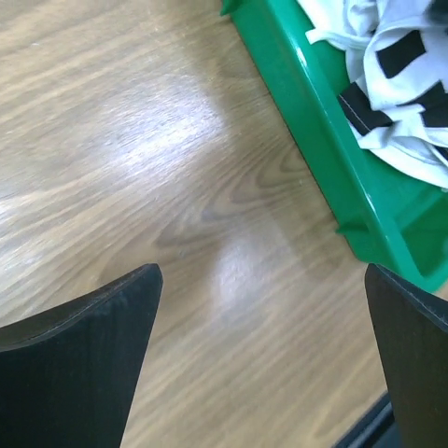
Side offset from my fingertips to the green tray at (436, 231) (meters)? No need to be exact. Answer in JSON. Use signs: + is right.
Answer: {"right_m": 0.12}
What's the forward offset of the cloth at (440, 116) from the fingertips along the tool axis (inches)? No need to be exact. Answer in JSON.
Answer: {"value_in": 5}
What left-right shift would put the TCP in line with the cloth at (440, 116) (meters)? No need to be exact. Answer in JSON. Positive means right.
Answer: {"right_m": 0.11}
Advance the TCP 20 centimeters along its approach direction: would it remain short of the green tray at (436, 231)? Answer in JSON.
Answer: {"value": false}
